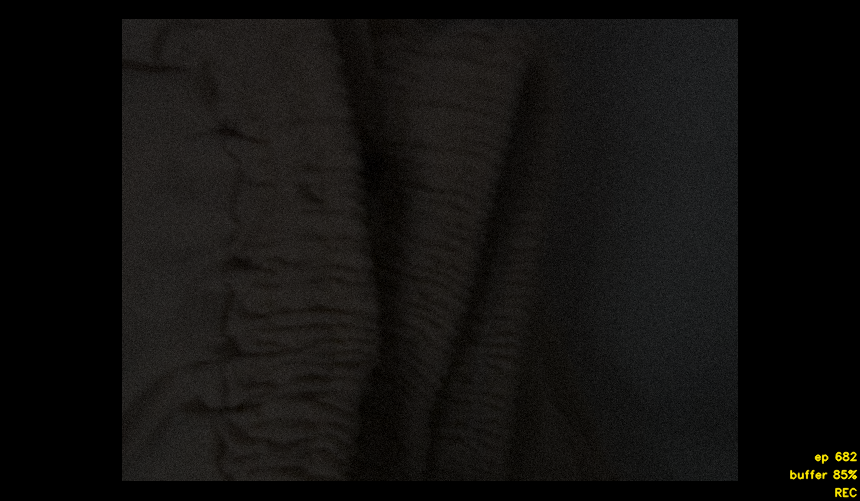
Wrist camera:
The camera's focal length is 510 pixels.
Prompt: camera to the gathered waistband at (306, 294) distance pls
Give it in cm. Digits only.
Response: 10

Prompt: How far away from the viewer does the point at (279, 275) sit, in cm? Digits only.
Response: 10

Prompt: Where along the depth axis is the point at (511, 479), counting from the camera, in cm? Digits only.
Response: 11

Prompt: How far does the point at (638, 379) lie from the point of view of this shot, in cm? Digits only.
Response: 12

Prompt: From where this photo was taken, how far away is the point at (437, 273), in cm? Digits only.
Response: 10

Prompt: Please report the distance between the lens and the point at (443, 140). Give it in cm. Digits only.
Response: 10

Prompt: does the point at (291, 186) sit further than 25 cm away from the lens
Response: Nope

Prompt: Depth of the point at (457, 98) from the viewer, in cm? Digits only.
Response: 10

